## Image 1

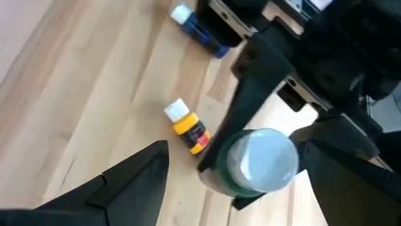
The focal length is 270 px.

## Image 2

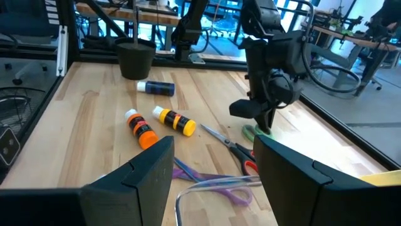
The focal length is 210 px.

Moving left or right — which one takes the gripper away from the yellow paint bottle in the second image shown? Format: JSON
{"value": "right"}
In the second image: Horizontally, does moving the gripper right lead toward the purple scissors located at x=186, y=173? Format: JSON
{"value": false}
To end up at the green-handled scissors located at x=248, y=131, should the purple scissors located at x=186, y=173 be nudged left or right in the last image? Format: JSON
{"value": "right"}
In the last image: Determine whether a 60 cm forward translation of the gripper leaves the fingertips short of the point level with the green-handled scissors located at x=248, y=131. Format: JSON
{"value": false}
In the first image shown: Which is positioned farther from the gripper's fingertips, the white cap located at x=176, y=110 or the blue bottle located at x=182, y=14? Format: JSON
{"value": "blue bottle"}
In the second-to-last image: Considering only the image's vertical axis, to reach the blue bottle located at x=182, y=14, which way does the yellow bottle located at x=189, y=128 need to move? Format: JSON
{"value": "up"}
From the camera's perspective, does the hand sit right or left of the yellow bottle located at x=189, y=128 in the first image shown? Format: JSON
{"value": "right"}
